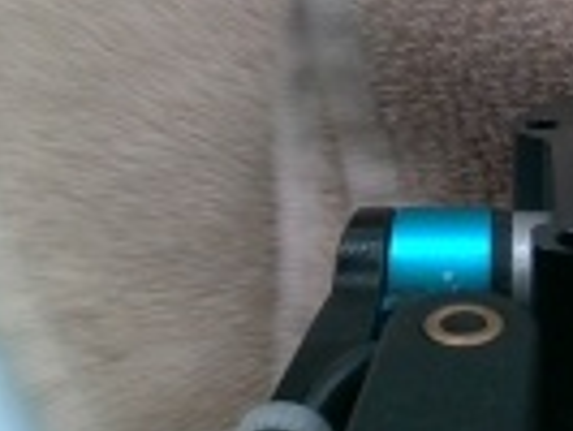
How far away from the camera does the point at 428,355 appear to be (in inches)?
2.73

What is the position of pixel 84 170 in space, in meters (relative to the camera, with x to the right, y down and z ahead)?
(-0.030, -0.007, 0.155)

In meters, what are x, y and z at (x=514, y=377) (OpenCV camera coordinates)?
(0.016, 0.012, 0.066)

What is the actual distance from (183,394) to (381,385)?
0.239ft

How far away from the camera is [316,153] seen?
12.9cm

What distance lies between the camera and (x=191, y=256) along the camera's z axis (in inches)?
5.71

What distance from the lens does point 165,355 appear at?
0.139 meters

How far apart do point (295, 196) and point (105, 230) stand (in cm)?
3.5

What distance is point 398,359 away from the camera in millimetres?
69

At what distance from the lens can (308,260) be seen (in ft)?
0.408

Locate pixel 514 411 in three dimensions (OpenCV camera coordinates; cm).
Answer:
(1.5, 1.3, 6.3)

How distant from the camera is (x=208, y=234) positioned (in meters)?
0.146

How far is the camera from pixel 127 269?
0.479 feet

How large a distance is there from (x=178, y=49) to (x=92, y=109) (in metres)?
0.017

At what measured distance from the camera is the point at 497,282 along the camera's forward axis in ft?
0.270
